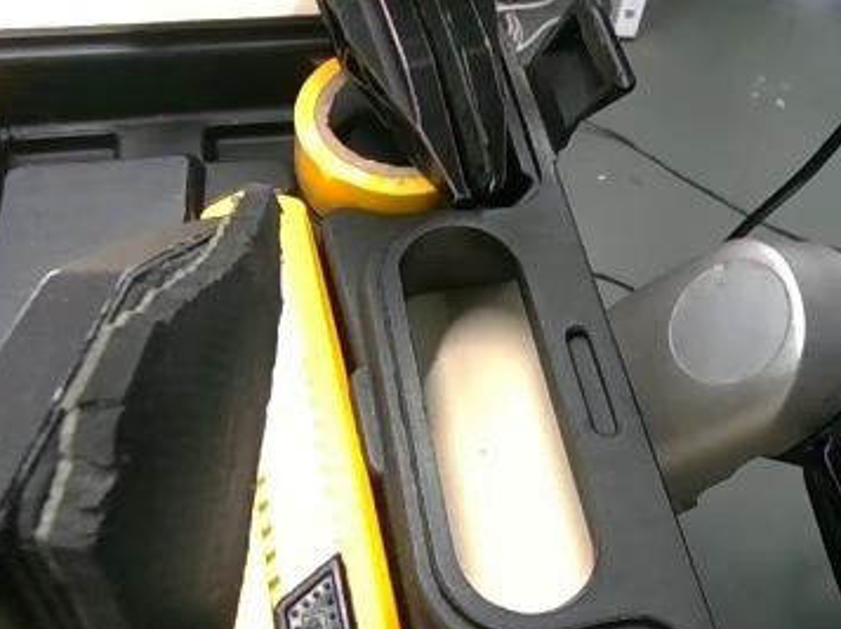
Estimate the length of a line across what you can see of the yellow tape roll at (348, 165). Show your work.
Physical span ≈ 3.6 cm
Opposite edges: (297, 100), (386, 213)
Span in the image = √((386 - 297)² + (213 - 100)²) = 144 px
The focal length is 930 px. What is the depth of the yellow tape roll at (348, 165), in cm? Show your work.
Depth = focal length × physical span / span in the image = 930 × 3.6 / 144 = 23.2 cm
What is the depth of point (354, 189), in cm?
22.2
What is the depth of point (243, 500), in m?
0.084
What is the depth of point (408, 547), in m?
0.173
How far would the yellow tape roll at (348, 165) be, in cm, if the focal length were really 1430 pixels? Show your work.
Depth = focal length × physical span / span in the image = 1430 × 3.6 / 144 = 35.8 cm
